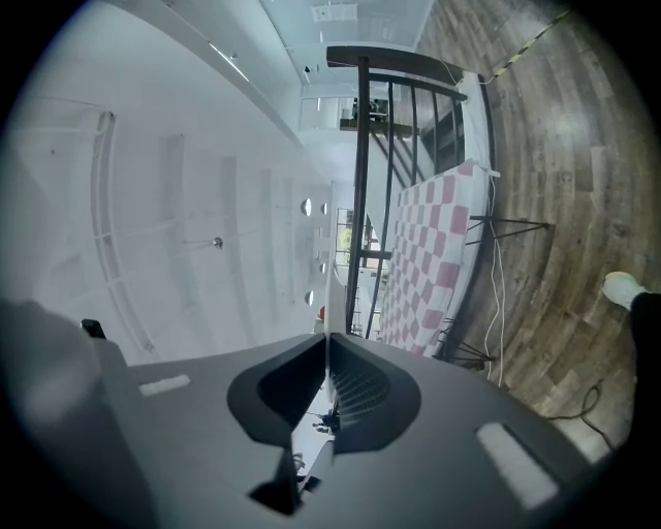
| the surface at (376, 156)/the surface at (335, 147) closer to camera | The surface at (376, 156) |
| the surface at (409, 285) or the surface at (328, 141) farther away | The surface at (328, 141) |
| the surface at (321, 145) range from camera | 10.7 feet |
| viewer distance to the surface at (198, 164) | 6.8 feet |
| distance between the surface at (321, 145) and the surface at (335, 147) | 1.1 feet |
| camera range to the surface at (398, 321) | 2.7 feet |
| the surface at (198, 164) / the surface at (398, 321) distance | 12.2 feet |
